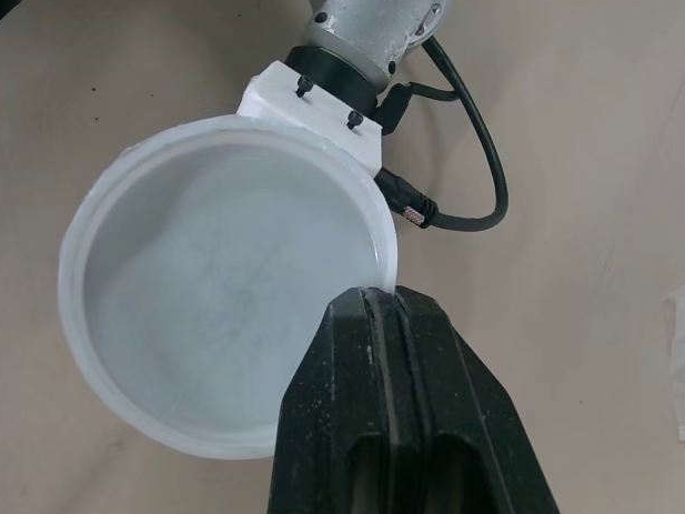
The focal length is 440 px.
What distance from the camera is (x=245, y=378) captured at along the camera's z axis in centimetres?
10.5

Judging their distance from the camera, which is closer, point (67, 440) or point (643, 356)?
point (67, 440)

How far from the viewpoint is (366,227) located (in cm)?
10.2

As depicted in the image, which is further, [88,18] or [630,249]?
[630,249]

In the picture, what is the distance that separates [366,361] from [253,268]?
0.06 m

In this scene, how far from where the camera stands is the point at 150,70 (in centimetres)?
22.4

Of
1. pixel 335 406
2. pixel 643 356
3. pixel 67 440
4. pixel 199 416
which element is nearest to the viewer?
pixel 335 406

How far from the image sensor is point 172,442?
0.299 feet

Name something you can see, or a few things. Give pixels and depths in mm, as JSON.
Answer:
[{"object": "lid", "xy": [218, 324], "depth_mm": 108}]

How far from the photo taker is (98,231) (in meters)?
0.09

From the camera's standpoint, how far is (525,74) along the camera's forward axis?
30.5cm

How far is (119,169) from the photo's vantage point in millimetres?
81

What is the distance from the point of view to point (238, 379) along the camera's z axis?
10.4cm

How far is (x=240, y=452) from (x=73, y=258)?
2.10 inches

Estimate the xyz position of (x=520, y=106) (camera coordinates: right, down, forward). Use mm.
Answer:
(123, -105, 300)

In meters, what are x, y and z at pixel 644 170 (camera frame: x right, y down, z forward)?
(0.236, -0.068, 0.335)

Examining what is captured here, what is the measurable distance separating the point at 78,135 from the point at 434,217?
0.578 feet

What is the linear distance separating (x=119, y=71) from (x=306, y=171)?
0.18m
